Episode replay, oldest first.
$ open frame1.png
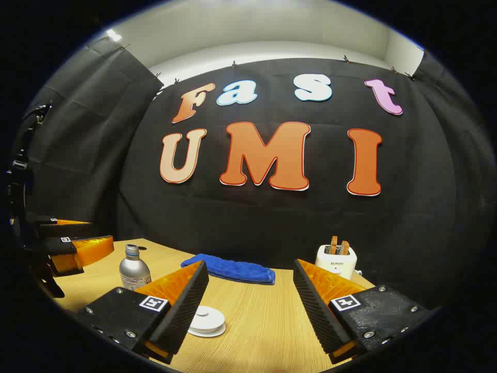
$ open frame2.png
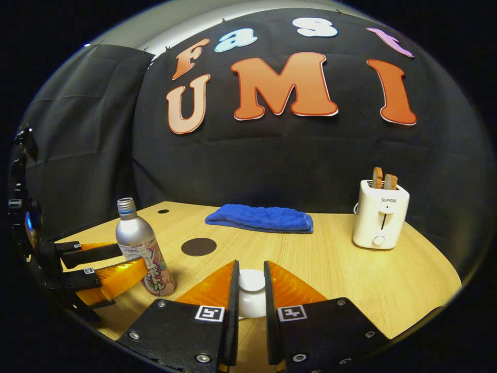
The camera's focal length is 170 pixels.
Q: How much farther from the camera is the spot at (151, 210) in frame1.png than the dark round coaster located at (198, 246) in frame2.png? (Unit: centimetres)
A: 42.2 cm.
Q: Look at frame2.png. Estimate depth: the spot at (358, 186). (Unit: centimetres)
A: 47.0 cm.
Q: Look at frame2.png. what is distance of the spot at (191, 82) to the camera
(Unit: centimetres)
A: 63.1 cm.
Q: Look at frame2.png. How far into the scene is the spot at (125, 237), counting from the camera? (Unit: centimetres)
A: 15.7 cm.
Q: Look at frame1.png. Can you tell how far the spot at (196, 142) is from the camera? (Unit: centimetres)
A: 77.9 cm.
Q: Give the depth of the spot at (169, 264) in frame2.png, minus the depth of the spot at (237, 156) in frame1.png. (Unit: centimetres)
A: -38.5 cm.
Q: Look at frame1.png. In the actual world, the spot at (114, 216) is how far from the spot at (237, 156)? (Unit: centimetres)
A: 90.2 cm.
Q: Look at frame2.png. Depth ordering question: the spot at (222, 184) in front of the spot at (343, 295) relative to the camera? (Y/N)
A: N.
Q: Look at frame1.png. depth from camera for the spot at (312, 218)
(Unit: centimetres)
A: 56.5 cm.
